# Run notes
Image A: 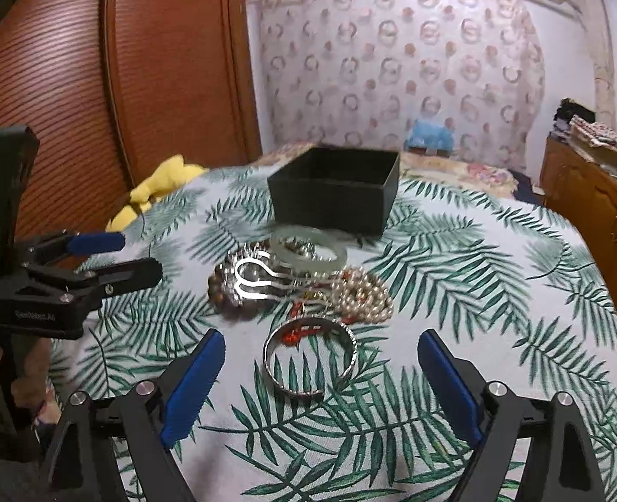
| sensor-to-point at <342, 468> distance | 0.108 m |
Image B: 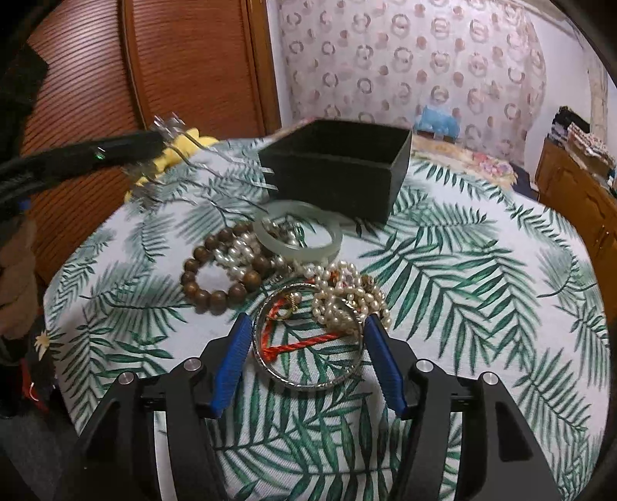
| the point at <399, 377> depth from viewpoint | 0.069 m |
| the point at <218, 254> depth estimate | 0.190 m |
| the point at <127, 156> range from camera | 0.092 m |
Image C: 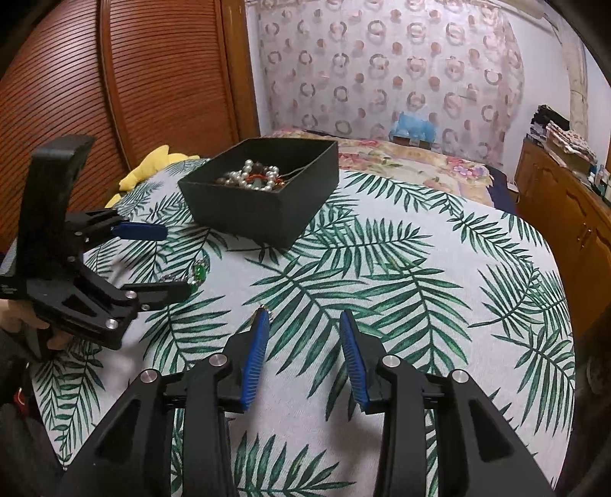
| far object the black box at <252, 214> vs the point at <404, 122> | The point at <404, 122> |
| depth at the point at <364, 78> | 1.473 m |
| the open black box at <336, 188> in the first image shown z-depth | 0.256 m |
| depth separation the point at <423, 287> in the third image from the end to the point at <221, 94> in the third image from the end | 0.956 m |
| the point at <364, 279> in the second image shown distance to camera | 0.151 m |
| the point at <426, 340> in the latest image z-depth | 0.131 m |
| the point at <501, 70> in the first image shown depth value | 1.216 m |
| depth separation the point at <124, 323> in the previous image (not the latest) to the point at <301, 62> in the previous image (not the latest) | 1.474 m |
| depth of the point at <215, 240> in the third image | 0.223 m |
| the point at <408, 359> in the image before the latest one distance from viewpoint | 0.079 m |
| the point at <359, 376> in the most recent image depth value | 0.073 m |
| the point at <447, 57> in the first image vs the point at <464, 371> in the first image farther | The point at <447, 57> in the first image |
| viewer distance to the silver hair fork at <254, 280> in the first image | 0.223 m |
